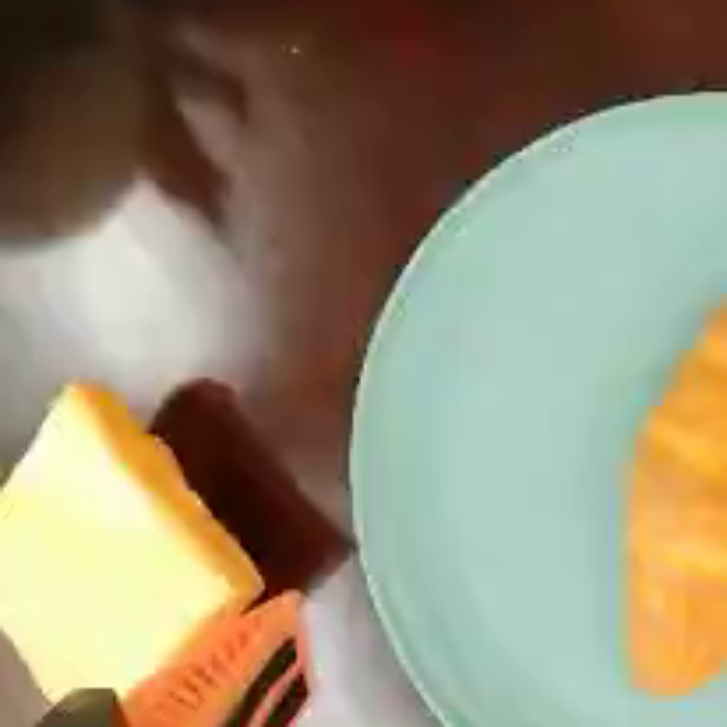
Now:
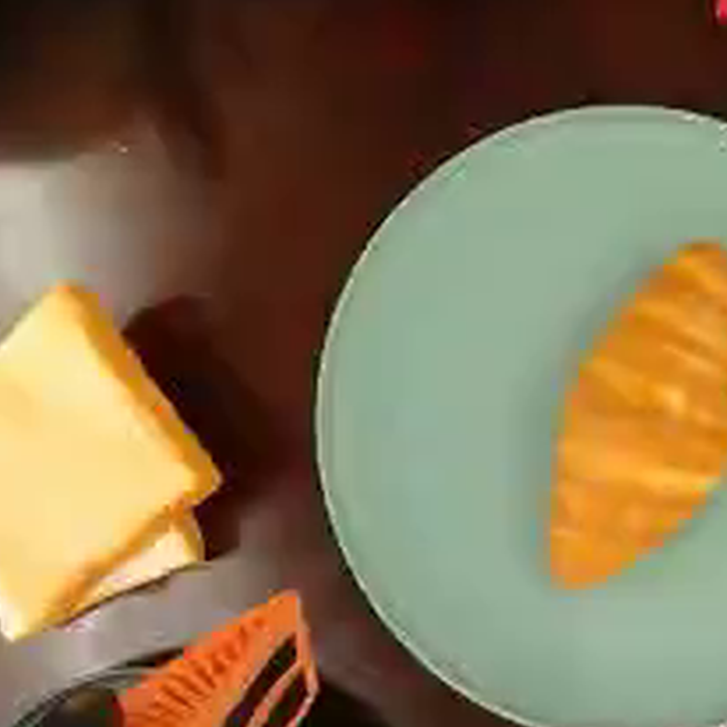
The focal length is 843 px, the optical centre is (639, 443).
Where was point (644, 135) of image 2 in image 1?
[690, 132]
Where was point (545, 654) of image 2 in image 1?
out of view
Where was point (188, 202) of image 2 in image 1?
[199, 275]
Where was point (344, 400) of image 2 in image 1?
[380, 486]
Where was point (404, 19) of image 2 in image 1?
[401, 31]
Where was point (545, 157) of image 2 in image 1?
[577, 173]
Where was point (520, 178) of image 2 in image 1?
[551, 203]
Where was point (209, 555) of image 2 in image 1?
hidden
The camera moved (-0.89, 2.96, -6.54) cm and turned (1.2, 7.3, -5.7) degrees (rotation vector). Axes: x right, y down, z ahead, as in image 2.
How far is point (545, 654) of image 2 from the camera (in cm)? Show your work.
Same point in image 1: out of view, so can't triangulate
Estimated depth ≈ 35.9 cm
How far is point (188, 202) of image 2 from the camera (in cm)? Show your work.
Same point in image 1: (199, 275)
Lens distortion: small
With the camera's turn undone = (199, 275) rotated by (-1.2, -7.3, 5.7) degrees = (75, 229)
Parallax in x = 75 − 188 = -113 px
Pixels from centre = 75 − 639 = -564 px
Depth = (focal length × move right − pixels from centre × move ahead) ÷ parallax = (843 × (-0.89) − (-564) × (-6.54)) ÷ (-113) = (-750.27 − 3688.56) ÷ (-113) = -4438.83 ÷ (-113) = 39.3 cm
